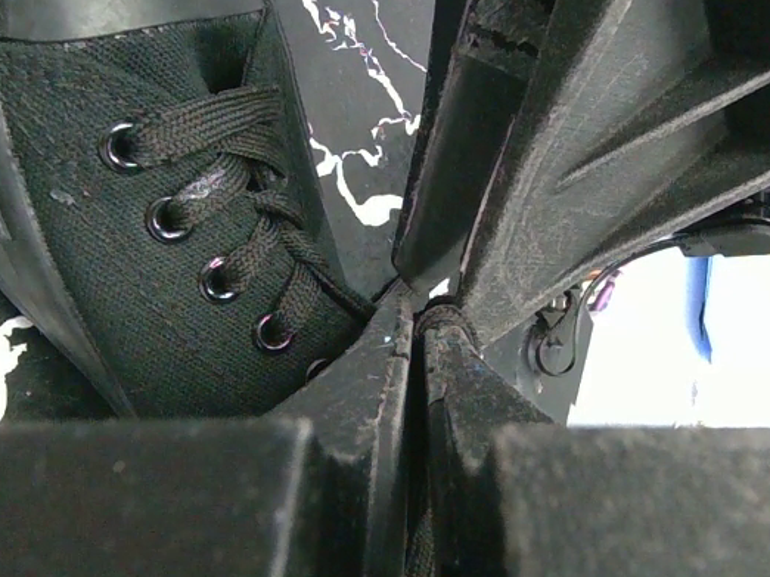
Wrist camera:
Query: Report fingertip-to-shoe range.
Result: I estimate 3.1 in.
